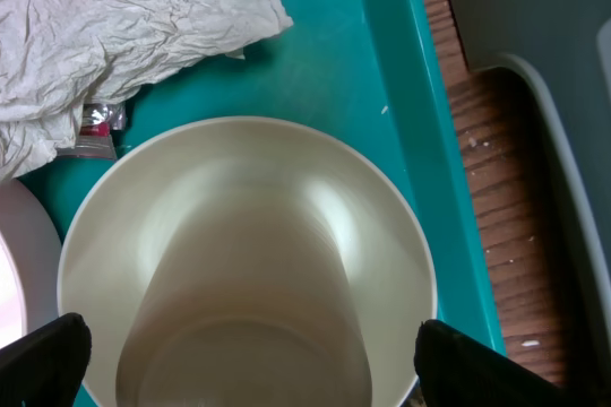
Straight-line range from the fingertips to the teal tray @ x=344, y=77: four inches.
